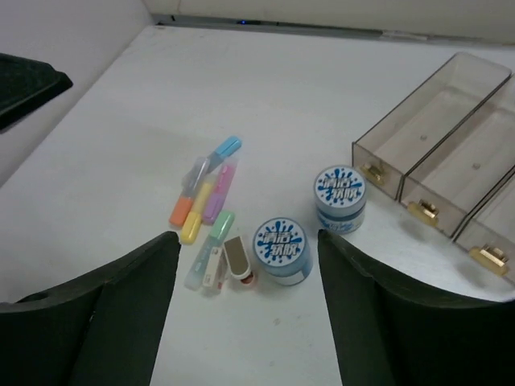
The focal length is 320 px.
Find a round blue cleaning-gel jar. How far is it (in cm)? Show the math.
Location: (339, 188)
Edge pixels: (315, 199), (365, 199)
Span in the image = 365 − 315 = 50 px
True span ≈ 5.8 cm
Depth = focal length × true span / span in the image = 320 × 5.8 / 50 = 37.1 cm
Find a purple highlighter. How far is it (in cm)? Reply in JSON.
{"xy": [217, 199], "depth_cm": 48.2}
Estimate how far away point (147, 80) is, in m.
0.715
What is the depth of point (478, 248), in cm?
34.8
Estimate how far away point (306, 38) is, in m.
0.657
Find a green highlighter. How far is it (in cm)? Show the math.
Location: (220, 228)
Edge pixels: (189, 288), (229, 212)
Span in the image = √((229 − 189)² + (288 − 212)²) = 86 px
True span ≈ 11.9 cm
Depth = focal length × true span / span in the image = 320 × 11.9 / 86 = 44.3 cm
